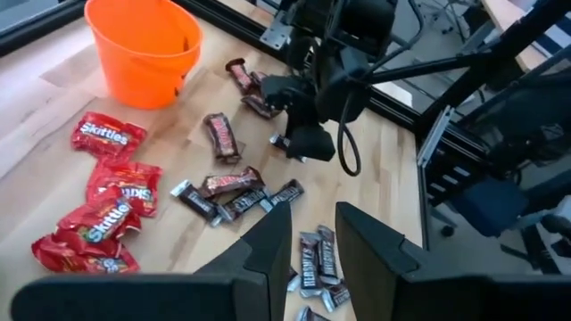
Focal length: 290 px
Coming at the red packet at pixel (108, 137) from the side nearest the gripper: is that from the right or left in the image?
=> right
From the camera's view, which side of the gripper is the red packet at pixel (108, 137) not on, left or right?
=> right
